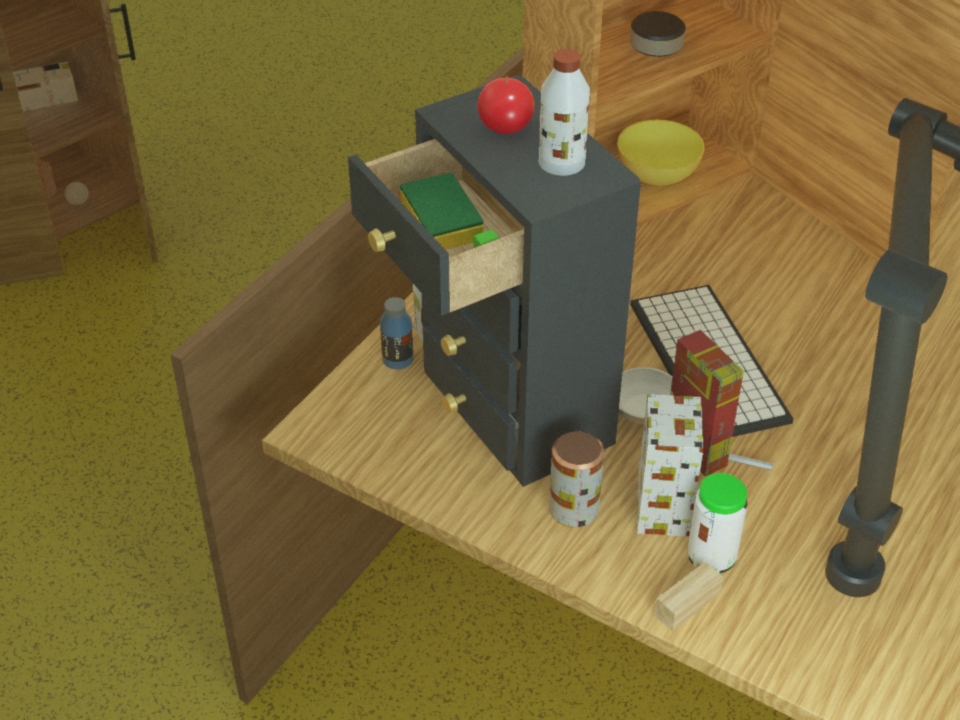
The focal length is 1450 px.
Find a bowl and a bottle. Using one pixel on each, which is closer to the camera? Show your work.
Bowl: at (660, 151), depth ≈ 247.8 cm
Bottle: at (396, 335), depth ≈ 207.7 cm
Depths: 207.7 < 247.8
Closer to the camera: bottle
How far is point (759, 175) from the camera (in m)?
2.459
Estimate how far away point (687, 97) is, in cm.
251.9
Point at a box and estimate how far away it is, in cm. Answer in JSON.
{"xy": [714, 390], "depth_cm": 186.7}
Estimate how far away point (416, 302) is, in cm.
213.6
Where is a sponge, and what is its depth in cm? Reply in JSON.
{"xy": [443, 209], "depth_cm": 178.9}
